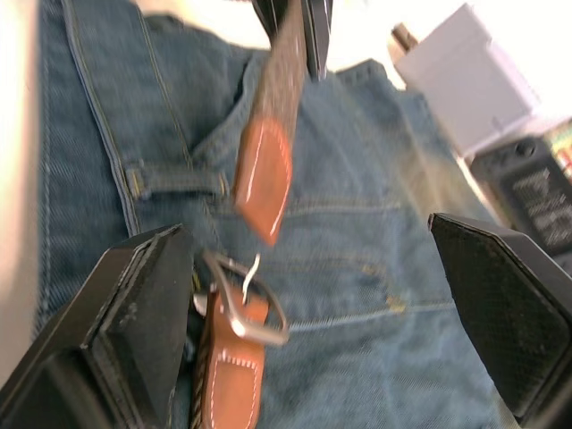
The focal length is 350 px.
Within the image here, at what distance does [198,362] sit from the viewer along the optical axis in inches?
5.00

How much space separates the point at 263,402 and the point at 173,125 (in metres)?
0.154

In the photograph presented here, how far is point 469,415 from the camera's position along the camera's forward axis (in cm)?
23.4

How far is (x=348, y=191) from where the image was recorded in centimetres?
29.1

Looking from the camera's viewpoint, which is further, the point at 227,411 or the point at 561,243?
the point at 561,243

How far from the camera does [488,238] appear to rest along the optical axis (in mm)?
75

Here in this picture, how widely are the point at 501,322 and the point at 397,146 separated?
1.100 feet

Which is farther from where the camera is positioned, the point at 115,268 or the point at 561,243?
the point at 561,243

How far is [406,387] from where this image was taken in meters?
0.215

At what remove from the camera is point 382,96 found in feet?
1.295

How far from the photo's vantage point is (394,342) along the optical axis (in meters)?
0.227

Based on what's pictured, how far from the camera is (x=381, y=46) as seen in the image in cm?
52.7

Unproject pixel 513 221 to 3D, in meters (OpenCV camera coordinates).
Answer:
(0.326, 0.016, 0.491)

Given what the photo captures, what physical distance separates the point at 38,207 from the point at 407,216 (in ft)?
0.962

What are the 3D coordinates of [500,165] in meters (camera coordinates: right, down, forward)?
(0.318, -0.064, 0.506)

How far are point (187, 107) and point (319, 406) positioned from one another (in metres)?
0.185

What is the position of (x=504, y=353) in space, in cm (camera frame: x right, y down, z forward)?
(4.5, 2.9, 7.0)

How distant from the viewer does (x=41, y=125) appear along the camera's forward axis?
0.505 feet

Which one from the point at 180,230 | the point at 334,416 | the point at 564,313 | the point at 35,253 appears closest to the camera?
the point at 564,313

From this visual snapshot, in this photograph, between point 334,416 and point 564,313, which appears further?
point 334,416

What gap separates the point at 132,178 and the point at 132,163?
1.3 cm

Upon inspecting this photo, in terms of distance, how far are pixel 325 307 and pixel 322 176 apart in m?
0.108

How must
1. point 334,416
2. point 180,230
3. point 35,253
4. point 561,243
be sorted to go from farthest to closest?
point 561,243 → point 334,416 → point 35,253 → point 180,230
